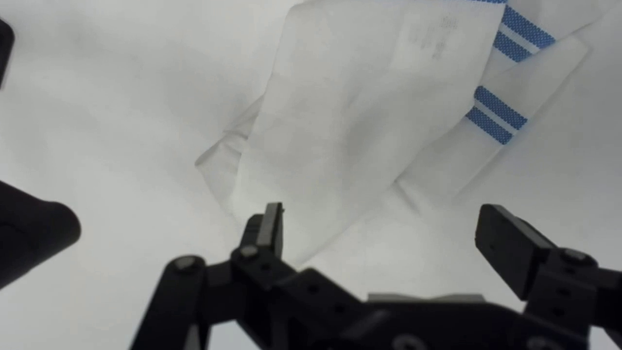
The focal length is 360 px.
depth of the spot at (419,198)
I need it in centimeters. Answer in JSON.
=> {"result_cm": 30.5}
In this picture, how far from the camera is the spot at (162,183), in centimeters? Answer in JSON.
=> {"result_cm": 37.2}
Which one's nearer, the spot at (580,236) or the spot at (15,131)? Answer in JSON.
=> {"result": "spot at (580,236)"}
